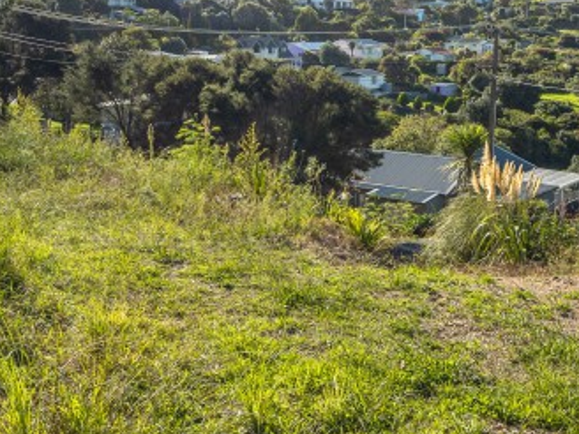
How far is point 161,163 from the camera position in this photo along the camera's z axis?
9330 millimetres

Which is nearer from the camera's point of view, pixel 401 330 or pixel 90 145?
pixel 401 330

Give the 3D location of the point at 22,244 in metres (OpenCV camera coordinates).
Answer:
(-1.72, 0.17, 5.22)

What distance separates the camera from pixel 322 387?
11.6 ft

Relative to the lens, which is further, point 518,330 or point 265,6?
point 265,6

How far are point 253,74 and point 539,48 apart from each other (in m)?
24.9

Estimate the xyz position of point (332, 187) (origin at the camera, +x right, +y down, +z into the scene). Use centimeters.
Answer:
(128, -88, 2436)

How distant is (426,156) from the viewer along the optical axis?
32.6 m

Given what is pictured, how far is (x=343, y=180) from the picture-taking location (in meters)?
26.2

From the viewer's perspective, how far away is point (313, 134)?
1032 inches

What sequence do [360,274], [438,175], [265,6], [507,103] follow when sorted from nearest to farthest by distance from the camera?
[360,274], [438,175], [507,103], [265,6]

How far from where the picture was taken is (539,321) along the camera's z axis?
5.06 metres

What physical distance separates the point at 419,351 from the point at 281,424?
4.38 ft

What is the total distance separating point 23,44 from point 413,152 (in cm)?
1672

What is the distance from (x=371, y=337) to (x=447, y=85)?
45.2 metres

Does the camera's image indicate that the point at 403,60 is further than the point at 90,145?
Yes

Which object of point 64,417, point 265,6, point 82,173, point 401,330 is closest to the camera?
point 64,417

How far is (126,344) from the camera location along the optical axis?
3.65 metres

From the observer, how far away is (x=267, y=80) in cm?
2621

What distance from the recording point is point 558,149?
1361 inches

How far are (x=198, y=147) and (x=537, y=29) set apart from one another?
47086 mm

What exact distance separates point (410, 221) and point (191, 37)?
33989mm

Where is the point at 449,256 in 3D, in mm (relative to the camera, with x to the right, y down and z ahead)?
(1533, 377, 7914)
